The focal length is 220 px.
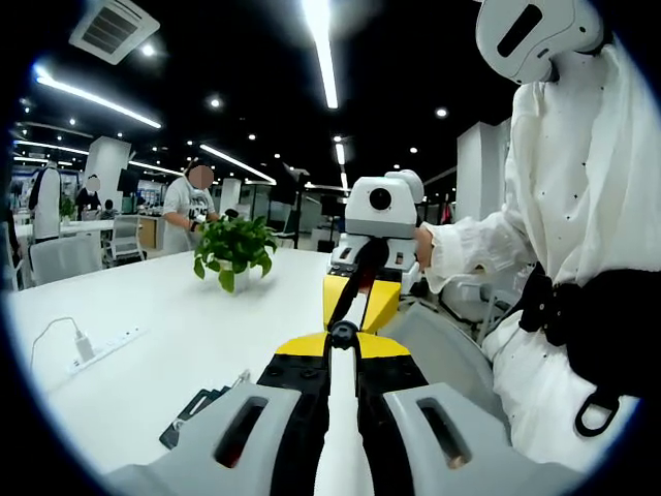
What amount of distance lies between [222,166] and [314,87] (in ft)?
12.239

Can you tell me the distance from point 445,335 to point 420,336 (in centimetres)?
6.4

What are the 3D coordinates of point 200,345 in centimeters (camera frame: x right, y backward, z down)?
(-32.1, -39.5, 24.5)

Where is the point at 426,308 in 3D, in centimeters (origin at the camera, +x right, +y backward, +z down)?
(19.5, -43.7, 14.8)

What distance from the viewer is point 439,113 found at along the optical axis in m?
2.539

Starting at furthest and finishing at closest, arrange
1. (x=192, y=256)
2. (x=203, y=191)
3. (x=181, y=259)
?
(x=203, y=191) → (x=192, y=256) → (x=181, y=259)

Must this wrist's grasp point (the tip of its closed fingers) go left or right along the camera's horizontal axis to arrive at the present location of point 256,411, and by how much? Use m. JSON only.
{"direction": "left", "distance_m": 0.030}

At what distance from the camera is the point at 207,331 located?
46.2 centimetres

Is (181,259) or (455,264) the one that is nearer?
(455,264)

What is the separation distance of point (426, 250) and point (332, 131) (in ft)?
13.265

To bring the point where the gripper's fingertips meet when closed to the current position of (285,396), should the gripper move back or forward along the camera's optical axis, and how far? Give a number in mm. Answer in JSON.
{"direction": "back", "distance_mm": 60}

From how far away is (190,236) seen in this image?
132.7 cm

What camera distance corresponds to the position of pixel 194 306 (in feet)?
1.872

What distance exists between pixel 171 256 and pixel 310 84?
8.850 ft

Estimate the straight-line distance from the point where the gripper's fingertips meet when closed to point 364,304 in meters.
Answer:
0.724

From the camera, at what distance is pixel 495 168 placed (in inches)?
74.65

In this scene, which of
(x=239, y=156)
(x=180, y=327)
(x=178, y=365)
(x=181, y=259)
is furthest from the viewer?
(x=239, y=156)

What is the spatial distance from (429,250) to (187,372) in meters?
0.498

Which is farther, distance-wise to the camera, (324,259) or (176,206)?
(324,259)

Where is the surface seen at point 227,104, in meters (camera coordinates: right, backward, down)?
(-1.881, -2.845, -2.335)

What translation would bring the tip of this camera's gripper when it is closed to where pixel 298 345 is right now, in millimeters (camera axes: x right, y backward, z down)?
(-22, 22, -9)

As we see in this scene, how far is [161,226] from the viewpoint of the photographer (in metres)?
3.357

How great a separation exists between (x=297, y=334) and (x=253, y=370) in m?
0.195

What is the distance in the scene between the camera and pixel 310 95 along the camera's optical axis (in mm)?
2671

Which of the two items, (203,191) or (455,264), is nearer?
(455,264)

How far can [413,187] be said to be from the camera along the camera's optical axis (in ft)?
0.762

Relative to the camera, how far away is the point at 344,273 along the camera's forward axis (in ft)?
0.589
